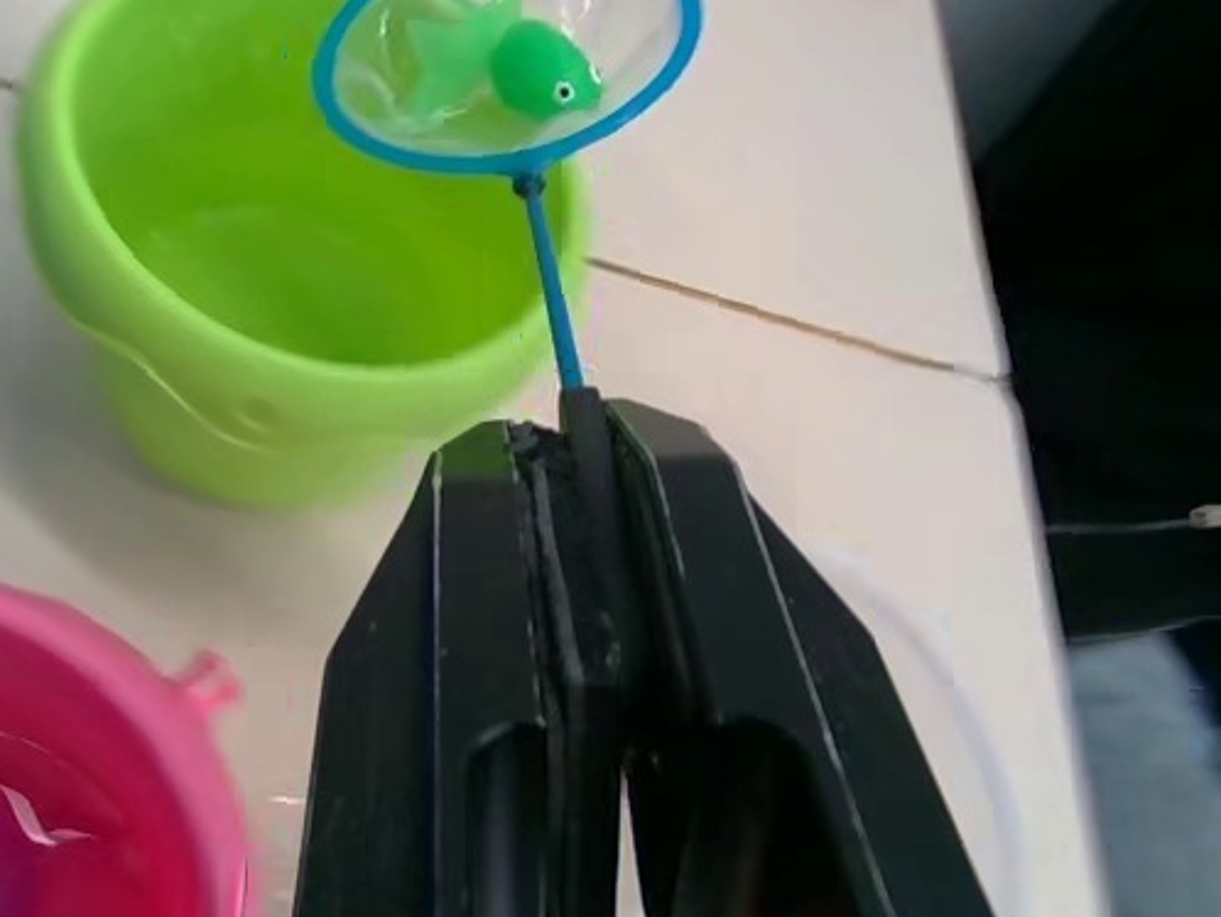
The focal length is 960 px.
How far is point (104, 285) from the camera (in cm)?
17.2
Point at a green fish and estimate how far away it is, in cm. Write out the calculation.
Pixel: (538, 67)
Edges: (413, 51), (579, 51)
Size in pixels = 579 - 413 = 166 px
Real size: about 3.2 cm
Depth = focal length * real size / size in pixels = 960 * 3.2 / 166 = 18.5 cm
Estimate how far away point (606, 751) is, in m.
0.06
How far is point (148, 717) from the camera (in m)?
0.15
